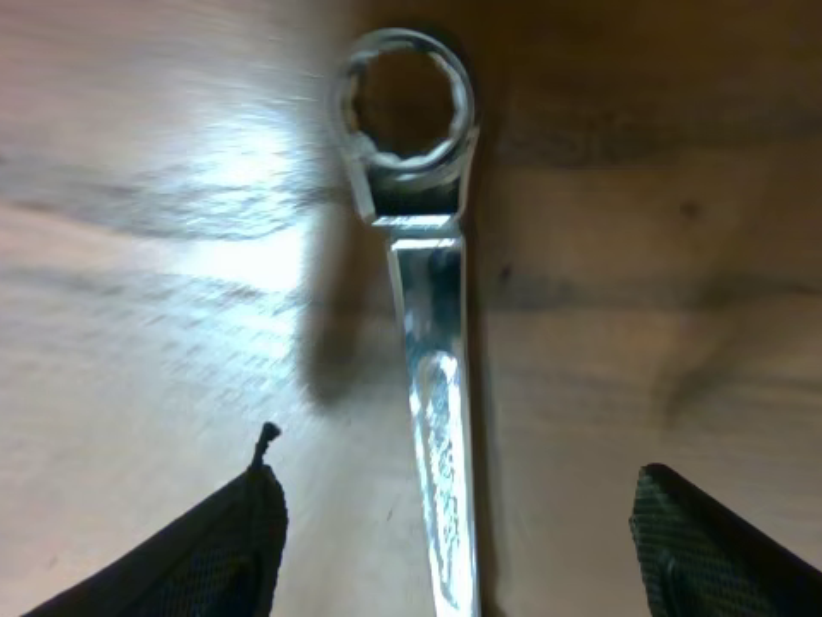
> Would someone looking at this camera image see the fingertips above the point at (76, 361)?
No
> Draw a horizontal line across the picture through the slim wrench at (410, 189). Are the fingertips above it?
No
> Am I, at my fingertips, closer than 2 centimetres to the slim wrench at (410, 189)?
No
